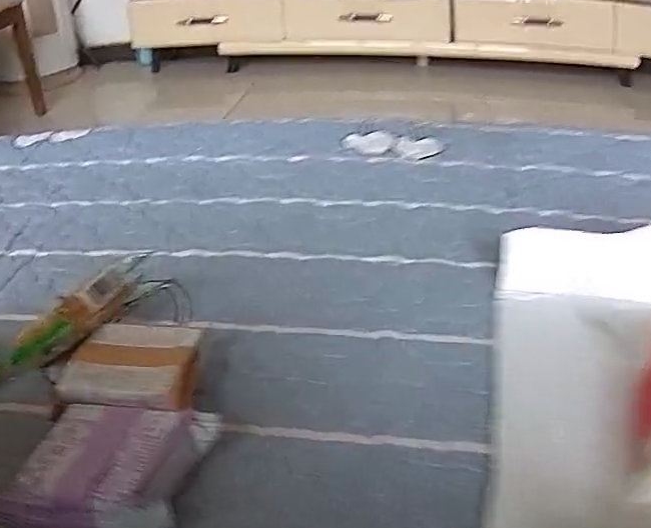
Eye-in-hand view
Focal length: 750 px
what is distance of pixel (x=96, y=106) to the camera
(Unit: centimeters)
about 241.2 cm
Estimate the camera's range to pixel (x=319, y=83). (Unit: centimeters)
about 245.5 cm
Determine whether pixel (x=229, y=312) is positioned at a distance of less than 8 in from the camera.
no
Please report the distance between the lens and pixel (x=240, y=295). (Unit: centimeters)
about 33.3 cm
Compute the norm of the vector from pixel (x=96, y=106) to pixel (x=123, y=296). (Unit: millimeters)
about 2265 mm
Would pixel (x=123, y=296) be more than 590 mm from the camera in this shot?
no
